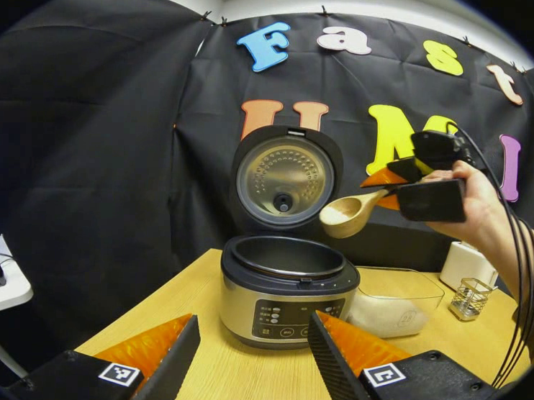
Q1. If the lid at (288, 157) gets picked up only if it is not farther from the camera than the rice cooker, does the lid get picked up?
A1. No.

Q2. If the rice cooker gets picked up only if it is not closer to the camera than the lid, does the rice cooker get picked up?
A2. No.

